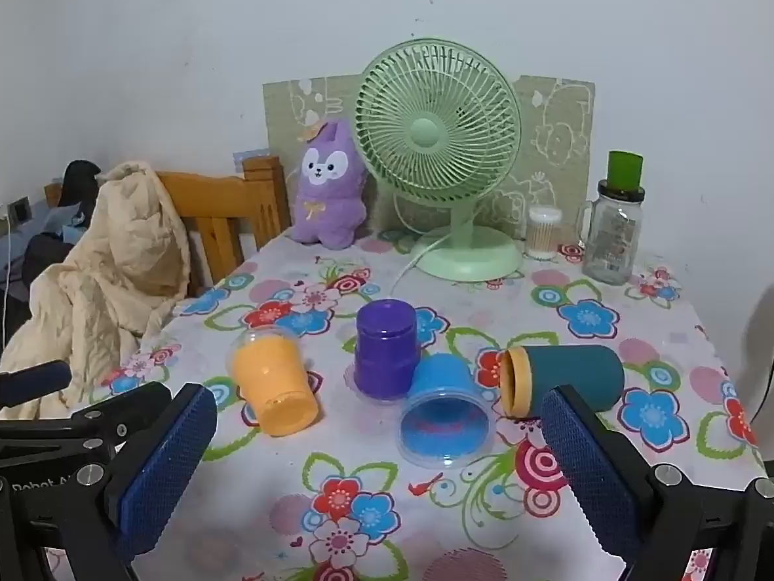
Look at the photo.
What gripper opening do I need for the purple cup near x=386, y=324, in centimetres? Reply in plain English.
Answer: The true width of the purple cup near x=386, y=324 is 5.6cm.
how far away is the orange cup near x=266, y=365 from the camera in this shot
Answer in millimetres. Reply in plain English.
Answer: From the lens, the orange cup near x=266, y=365 is about 329mm away.
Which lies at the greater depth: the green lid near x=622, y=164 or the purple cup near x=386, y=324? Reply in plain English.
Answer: As for the green lid near x=622, y=164 and the purple cup near x=386, y=324, the farther away is the green lid.
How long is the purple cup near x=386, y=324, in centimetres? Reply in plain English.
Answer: Based on the photo, the length of the purple cup near x=386, y=324 is estimated at 9.2cm.
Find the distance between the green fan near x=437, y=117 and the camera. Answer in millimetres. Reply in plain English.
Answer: The camera sees the green fan near x=437, y=117 at a depth of 434mm.
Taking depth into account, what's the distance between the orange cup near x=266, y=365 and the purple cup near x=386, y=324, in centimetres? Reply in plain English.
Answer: The real-world distance between the orange cup near x=266, y=365 and the purple cup near x=386, y=324 is approximately 10.9cm.
